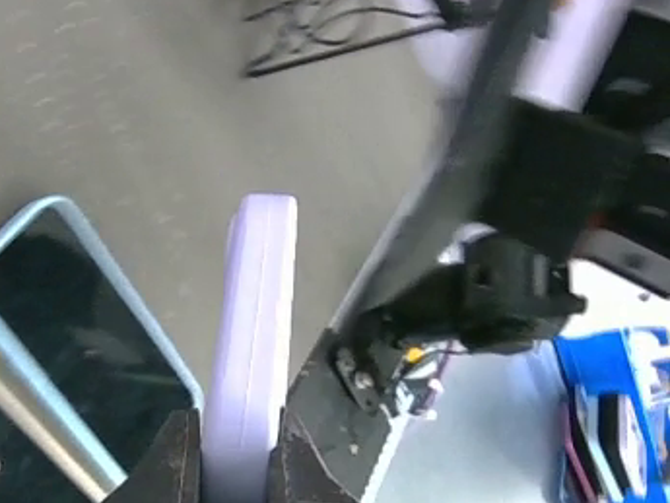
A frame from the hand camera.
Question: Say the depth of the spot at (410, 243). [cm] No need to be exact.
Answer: Estimated at 24 cm.

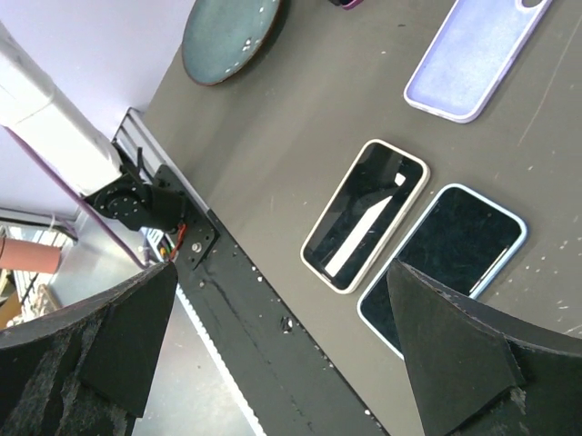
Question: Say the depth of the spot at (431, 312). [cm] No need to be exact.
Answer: Estimated at 10 cm.

